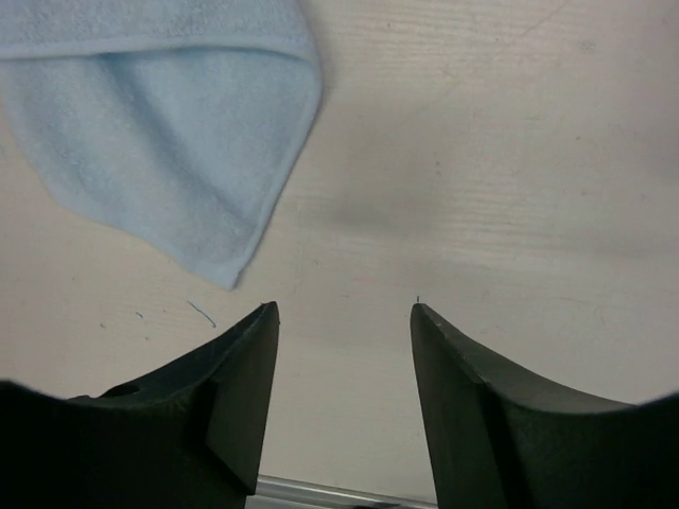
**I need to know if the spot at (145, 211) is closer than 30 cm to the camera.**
yep

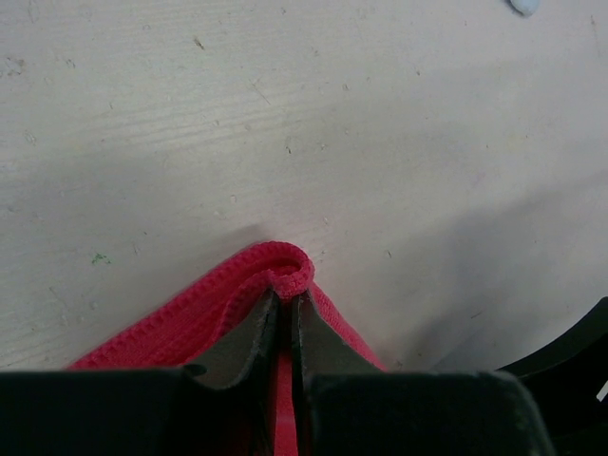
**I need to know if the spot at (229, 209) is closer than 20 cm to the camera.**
yep

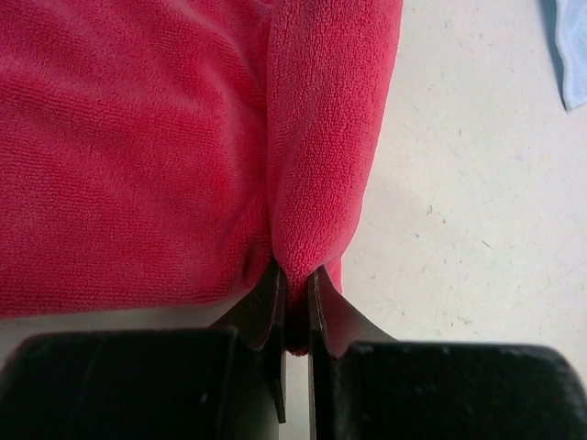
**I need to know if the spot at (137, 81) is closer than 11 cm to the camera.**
nope

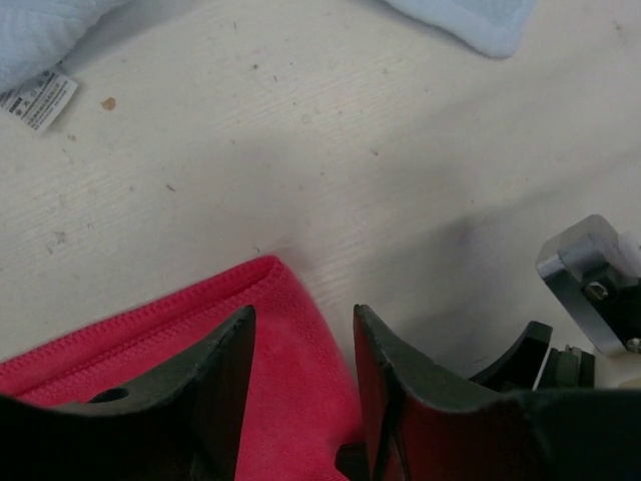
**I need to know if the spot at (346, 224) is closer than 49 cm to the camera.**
yep

